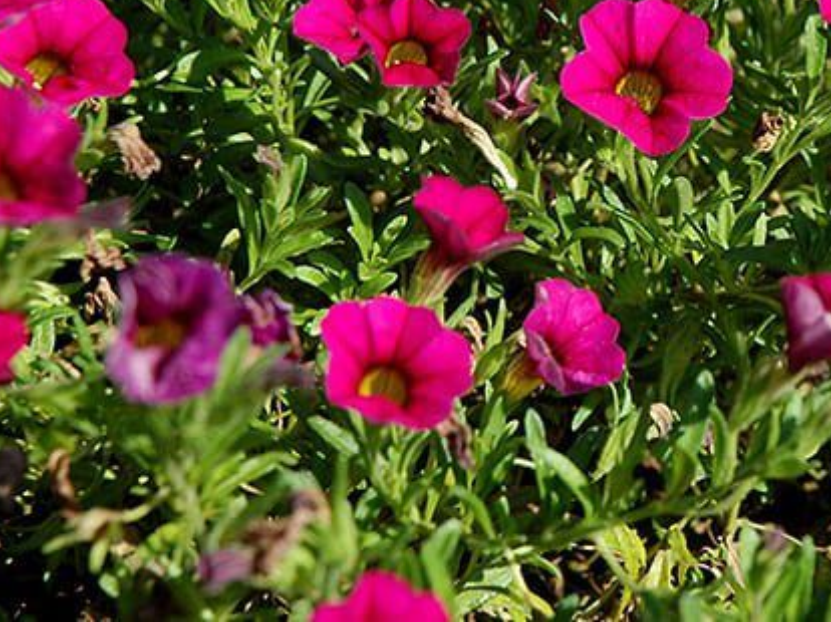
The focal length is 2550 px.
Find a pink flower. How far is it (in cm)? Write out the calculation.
Position in the image: (647, 73)
Opposite edges: (581, 35), (721, 113)
Size in pixels = √((721 - 581)² + (113 - 35)²) = 160 px
Real size ≈ 3.0 cm
Depth = focal length · real size / size in pixels = 2550 · 3.0 / 160 = 47.8 cm
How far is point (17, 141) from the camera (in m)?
0.437
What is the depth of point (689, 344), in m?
0.489
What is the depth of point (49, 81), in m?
0.473
